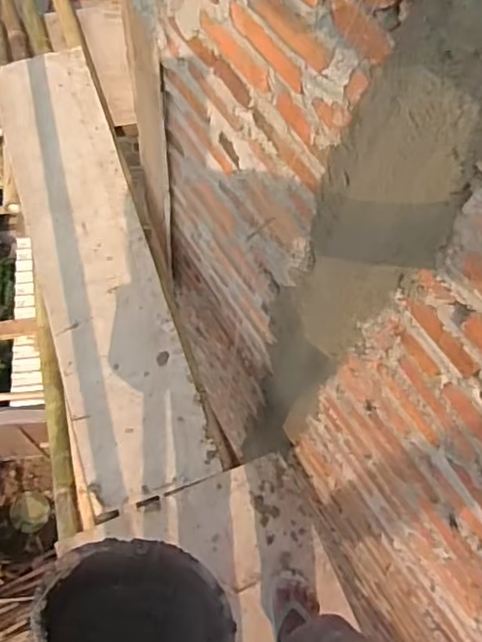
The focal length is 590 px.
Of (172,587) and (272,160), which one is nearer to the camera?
(172,587)

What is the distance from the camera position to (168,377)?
1607mm

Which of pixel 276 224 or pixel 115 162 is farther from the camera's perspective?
pixel 115 162

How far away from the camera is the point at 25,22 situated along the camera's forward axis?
6.961 feet

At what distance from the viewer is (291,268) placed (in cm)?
126.7

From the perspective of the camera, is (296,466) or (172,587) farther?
(296,466)

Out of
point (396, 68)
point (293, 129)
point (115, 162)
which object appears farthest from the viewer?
point (115, 162)

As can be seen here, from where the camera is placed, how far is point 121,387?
1593 mm

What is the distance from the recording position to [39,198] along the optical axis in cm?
178.2

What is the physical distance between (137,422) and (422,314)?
0.900 m

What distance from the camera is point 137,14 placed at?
50.33 inches

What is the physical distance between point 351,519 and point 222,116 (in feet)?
4.000

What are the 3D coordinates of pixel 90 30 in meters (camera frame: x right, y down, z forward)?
(-0.583, -1.121, 2.156)

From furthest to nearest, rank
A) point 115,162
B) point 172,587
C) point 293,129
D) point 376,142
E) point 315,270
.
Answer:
point 115,162, point 315,270, point 293,129, point 172,587, point 376,142

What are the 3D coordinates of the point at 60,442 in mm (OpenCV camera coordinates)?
(-526, 346, 1688)

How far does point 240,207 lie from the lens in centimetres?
134.1

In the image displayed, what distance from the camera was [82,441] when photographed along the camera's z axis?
157.4cm

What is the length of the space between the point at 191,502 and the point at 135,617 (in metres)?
0.677

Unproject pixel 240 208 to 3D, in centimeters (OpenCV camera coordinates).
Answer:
(-0.5, -26.2, 134.5)

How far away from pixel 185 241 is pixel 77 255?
343 mm

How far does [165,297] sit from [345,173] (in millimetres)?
870

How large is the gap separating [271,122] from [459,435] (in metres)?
0.618

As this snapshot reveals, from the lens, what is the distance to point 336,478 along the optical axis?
1740 mm
